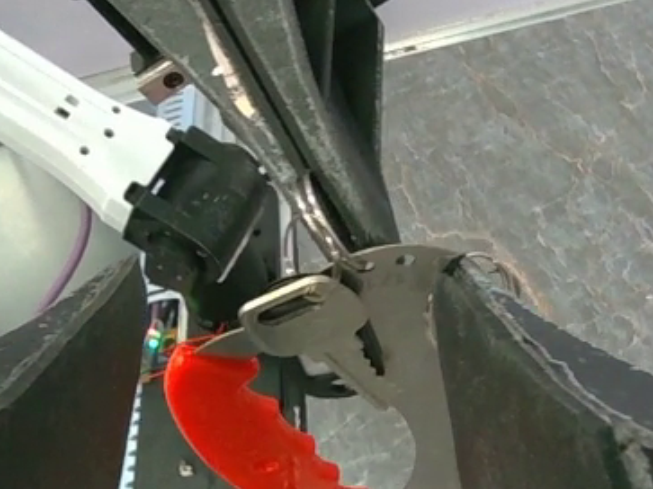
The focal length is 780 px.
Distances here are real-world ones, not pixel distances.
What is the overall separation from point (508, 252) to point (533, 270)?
22 mm

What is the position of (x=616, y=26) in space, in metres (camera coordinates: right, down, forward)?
(0.245, -0.185, 0.654)

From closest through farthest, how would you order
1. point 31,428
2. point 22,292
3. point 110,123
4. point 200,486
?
point 31,428, point 110,123, point 200,486, point 22,292

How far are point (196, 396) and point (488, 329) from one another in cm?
8.8

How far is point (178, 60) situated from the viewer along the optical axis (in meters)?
0.158

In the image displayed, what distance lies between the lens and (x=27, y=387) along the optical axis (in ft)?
0.278

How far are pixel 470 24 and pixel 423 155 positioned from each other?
0.161 metres

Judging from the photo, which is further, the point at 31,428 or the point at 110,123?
the point at 110,123

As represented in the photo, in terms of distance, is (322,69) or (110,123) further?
(110,123)

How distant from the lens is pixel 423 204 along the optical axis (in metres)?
0.594

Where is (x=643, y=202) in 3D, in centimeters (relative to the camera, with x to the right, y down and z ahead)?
(22.0, -3.0, 54.8)

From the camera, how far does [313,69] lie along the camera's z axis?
0.558ft

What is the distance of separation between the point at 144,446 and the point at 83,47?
44.8 cm

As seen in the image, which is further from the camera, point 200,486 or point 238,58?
point 200,486

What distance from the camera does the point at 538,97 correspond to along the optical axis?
0.629 metres

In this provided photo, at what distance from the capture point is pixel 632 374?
3.65 inches

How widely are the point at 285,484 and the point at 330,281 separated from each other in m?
0.069

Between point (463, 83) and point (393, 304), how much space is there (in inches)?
20.95

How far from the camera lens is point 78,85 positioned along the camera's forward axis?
0.465 m

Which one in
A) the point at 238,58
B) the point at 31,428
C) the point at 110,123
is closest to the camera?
the point at 31,428

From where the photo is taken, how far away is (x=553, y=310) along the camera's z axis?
1.695 ft

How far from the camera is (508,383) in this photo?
0.099 meters

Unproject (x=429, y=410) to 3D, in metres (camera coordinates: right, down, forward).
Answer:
(0.022, 0.036, 0.173)
